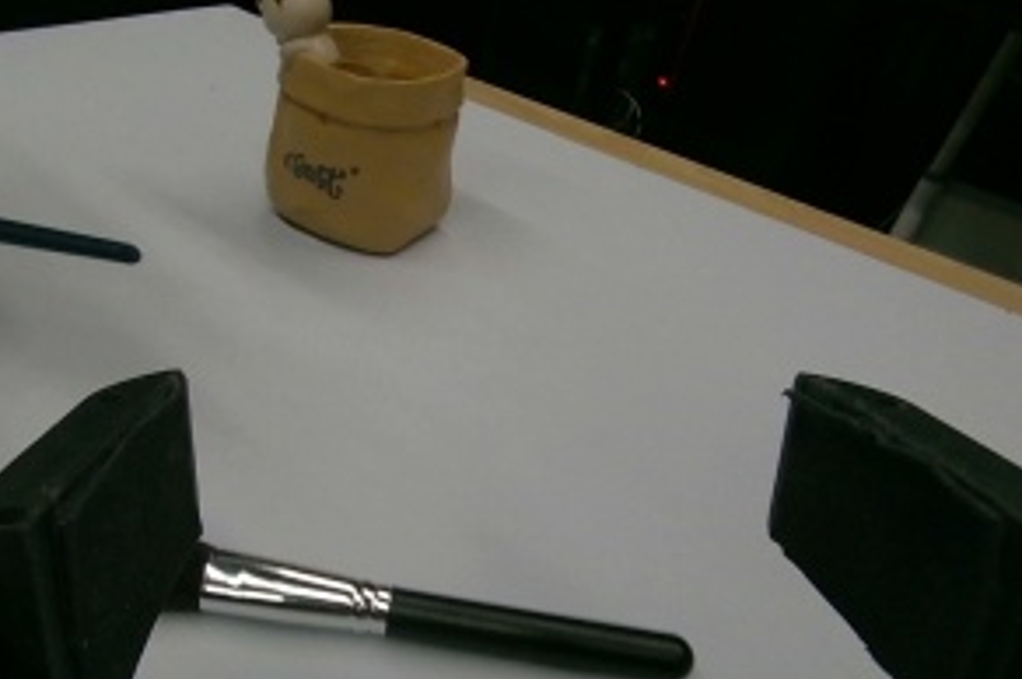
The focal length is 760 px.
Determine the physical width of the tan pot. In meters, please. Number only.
0.076
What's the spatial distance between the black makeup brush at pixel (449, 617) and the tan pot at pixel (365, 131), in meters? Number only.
0.198
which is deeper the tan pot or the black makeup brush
tan pot
